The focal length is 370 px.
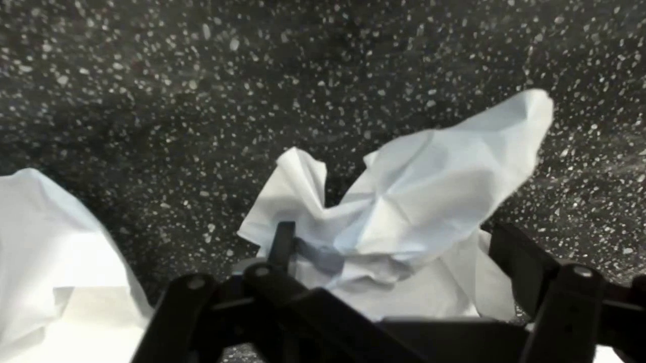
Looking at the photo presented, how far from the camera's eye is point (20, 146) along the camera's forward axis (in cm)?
14.6

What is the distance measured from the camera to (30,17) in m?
0.12

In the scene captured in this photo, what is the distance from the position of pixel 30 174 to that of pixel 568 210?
23.6 cm

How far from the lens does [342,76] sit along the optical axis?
0.455 feet

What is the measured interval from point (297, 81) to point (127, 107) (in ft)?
0.21

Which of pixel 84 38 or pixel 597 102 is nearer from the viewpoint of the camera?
pixel 84 38

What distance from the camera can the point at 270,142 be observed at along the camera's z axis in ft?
0.49

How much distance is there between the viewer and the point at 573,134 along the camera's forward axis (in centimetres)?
15.6

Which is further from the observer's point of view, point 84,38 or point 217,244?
point 217,244

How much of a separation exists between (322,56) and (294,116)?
25mm

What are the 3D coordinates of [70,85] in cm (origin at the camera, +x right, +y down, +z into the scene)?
(-9.3, -3.6, 13.5)

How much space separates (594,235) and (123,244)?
229 mm

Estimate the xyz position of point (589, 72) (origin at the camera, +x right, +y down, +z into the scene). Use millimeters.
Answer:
(102, -43, 143)

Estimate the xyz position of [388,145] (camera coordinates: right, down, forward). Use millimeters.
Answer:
(26, -15, 149)

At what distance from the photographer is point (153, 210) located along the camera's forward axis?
16.5 cm

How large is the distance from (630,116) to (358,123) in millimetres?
113

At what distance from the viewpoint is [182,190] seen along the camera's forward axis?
160 mm

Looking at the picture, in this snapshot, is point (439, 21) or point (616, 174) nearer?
point (439, 21)

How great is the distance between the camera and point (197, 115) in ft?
0.47

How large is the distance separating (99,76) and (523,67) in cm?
15.7

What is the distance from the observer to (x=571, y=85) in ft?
0.48

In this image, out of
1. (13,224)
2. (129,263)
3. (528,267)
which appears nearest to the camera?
(528,267)

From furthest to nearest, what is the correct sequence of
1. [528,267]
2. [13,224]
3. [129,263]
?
[129,263]
[13,224]
[528,267]
